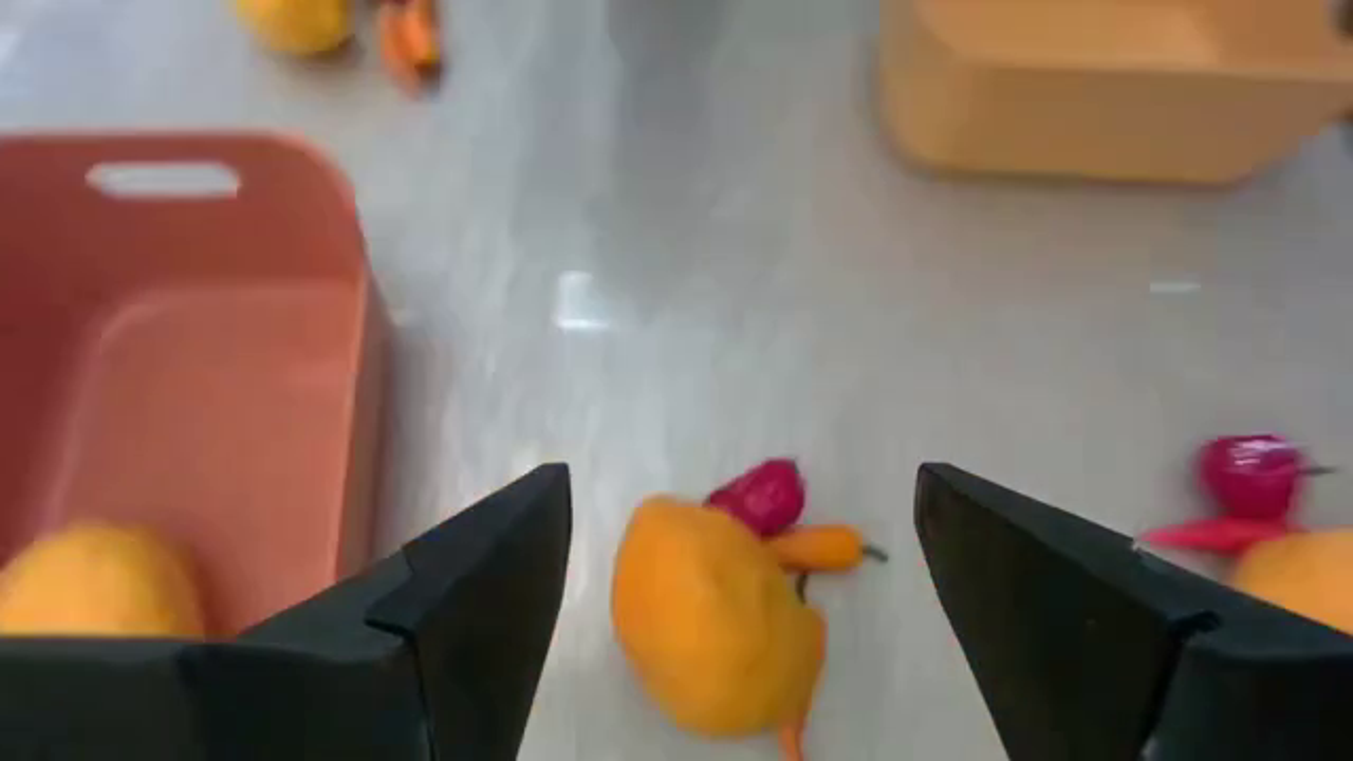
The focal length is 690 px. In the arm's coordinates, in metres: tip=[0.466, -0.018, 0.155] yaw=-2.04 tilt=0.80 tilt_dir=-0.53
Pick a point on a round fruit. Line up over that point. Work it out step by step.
Round fruit: pixel (713, 618)
Spot straight below the gripper: (699, 599)
Error right in the image ≈ 0.004 m
Error up in the image ≈ -0.005 m
Image right, in the arm's axes = (cos(yaw), sin(yaw)) = (cos(-2.04), sin(-2.04)) = (-0.452, -0.892)
Image up, in the arm's axes = (-sin(yaw), cos(yaw)) = (0.892, -0.452)
Move = error right · image right + error up · image up = 0.004 · (-0.452, -0.892) + (-0.005) · (0.892, -0.452) = (-0.006, -0.001) m
Goal = tip + move = (0.466, -0.018) + (-0.006, -0.001) = (0.460, -0.019) m
Length of the move = √((-0.006)² + (-0.001)²) = 0.006 m
Lined up already (within 0.02 m)? 0.006 < 0.02, so yes
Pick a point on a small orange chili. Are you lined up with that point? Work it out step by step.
Small orange chili: pixel (825, 550)
Spot straight below the gripper: (699, 599)
Error right in the image ≈ 0.048 m
Error up in the image ≈ 0.023 m
Image right, in the arm's axes = (cos(yaw), sin(yaw)) = (cos(-2.04), sin(-2.04)) = (-0.452, -0.892)
Image up, in the arm's axes = (-sin(yaw), cos(yaw)) = (0.892, -0.452)
Move = error right · image right + error up · image up = 0.048 · (-0.452, -0.892) + 0.023 · (0.892, -0.452) = (-0.001, -0.053) m
Goal = tip + move = (0.466, -0.018) + (-0.001, -0.053) = (0.465, -0.071) m
Length of the move = √((-0.001)² + (-0.053)²) = 0.053 m
Lined up (within 0.02 m)? 0.053 ≥ 0.02, so no
